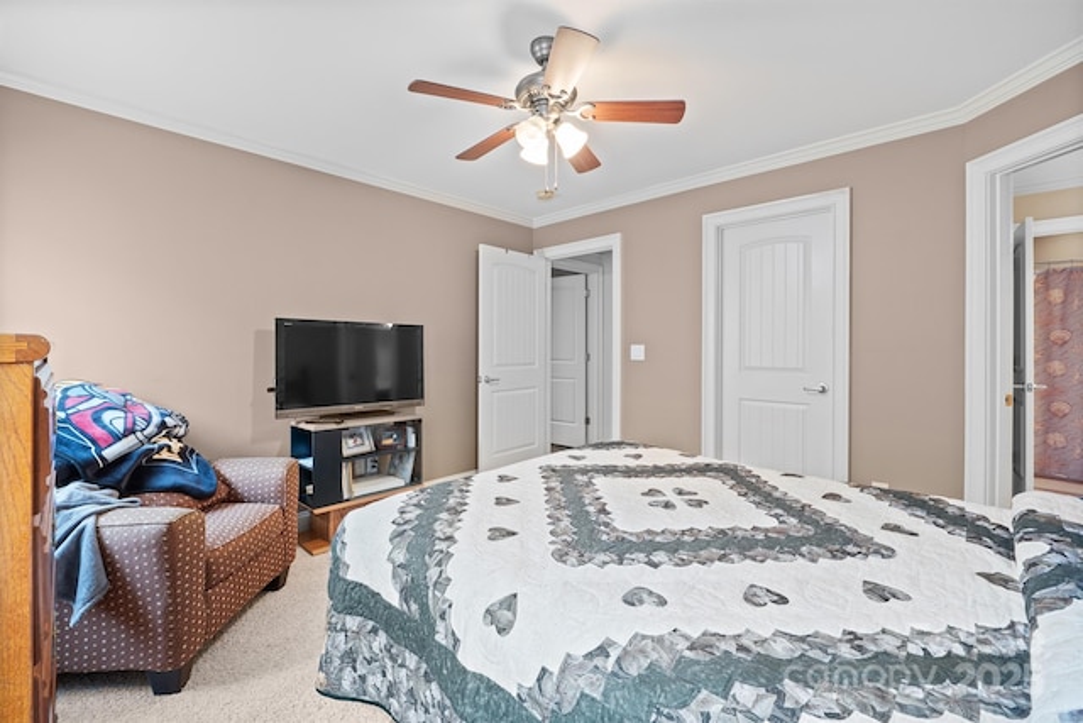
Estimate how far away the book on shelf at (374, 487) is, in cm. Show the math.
Opposite edges: (351, 494), (407, 481)
Real span ≈ 37.0 cm
Span in pixels = √((407 - 351)² + (494 - 481)²) = 57 px
Focal length ≈ 480 px
Depth = focal length · real span / span in pixels = 480 · 37.0 / 57 = 311.6 cm
